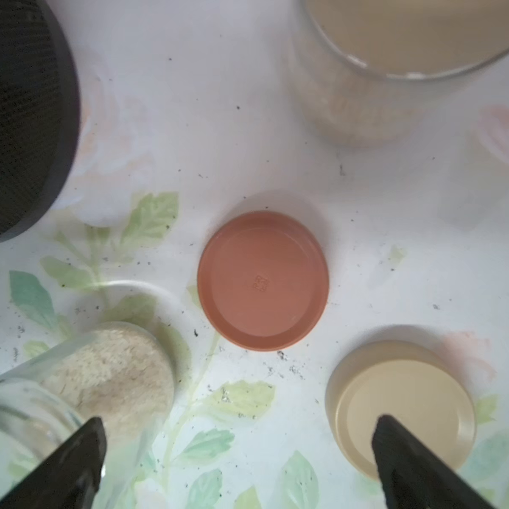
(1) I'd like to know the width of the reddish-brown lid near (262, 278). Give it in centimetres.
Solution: Around 8.0 cm.
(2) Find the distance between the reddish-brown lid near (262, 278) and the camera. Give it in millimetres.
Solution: Around 176 mm.
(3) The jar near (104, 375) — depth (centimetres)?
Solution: Around 16.0 cm.
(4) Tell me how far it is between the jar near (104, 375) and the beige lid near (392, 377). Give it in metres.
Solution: Around 0.167 m.
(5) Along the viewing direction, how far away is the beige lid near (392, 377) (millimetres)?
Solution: Around 168 mm.
